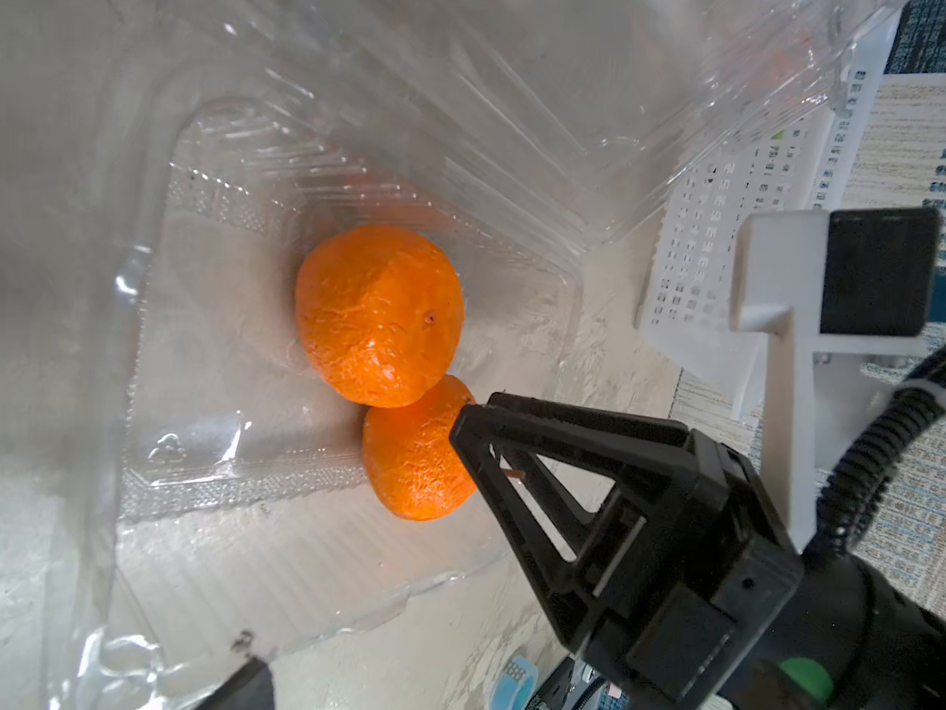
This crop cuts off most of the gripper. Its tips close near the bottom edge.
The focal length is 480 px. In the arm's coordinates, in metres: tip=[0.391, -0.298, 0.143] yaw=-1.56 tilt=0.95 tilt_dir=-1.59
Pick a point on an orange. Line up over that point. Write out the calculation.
Orange: at (379, 296)
Where the gripper would land: (214, 469)
Error right in the picture ≈ 0.041 m
Error up in the picture ≈ 0.051 m
Picture right, in the arm's axes = (cos(yaw), sin(yaw)) = (cos(-1.56), sin(-1.56)) = (0.011, -1.000)
Picture up, in the arm's axes = (-sin(yaw), cos(yaw)) = (1.000, 0.011)
Move = error right × picture right + error up × picture up = 0.041 × (0.011, -1.000) + 0.051 × (1.000, 0.011) = (0.051, -0.040) m
Target = tip + move = (0.391, -0.298) + (0.051, -0.040) = (0.442, -0.338) m
Length of the move = √(0.051² + (-0.040)²) = 0.065 m
Lined up already (within 0.02 m)? 0.065 ≥ 0.02, so no
